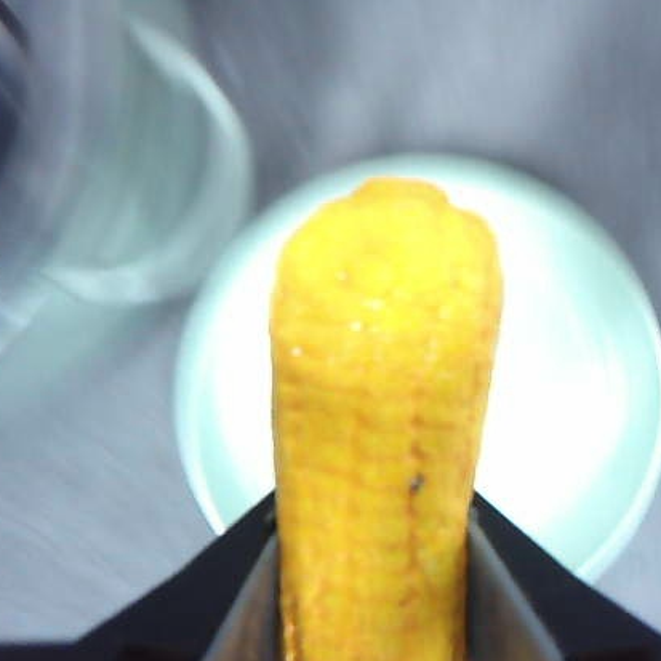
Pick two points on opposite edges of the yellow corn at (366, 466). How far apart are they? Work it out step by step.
Actual size ≈ 2.8 cm
Opposite edges: (276, 466), (474, 466)
Size in the image = 474 - 276 = 198 px
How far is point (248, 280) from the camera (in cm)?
29.1
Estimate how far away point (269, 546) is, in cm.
10.6
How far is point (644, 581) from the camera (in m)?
0.333
